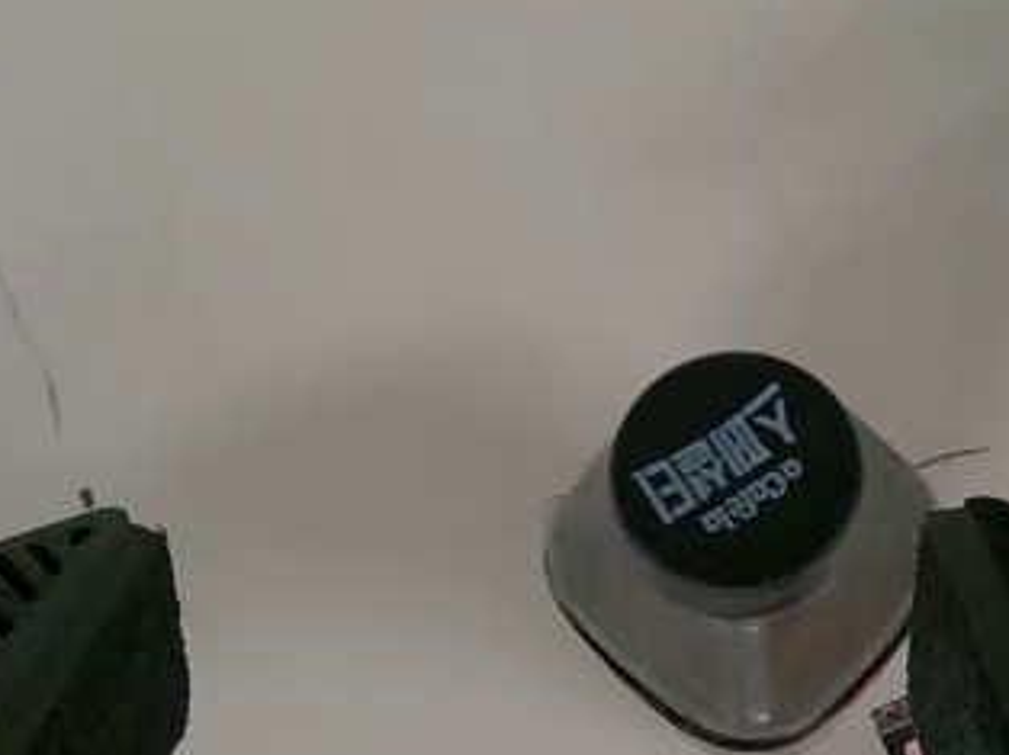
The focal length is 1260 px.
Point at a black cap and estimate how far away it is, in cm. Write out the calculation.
Position in the image: (734, 461)
Edges: (612, 470), (859, 470)
Span in pixels = 859 − 612 = 247 px
Physical span ≈ 3.8 cm
Depth = focal length × physical span ÷ span in pixels = 1260 × 3.8 ÷ 247 = 19.4 cm
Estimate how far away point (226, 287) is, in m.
0.398
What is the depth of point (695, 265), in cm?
38.3
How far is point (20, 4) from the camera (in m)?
0.440
